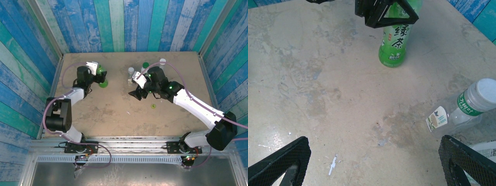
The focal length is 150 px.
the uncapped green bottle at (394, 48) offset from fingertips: right by 1.8in, then up by 0.1in, then forward by 10.9in
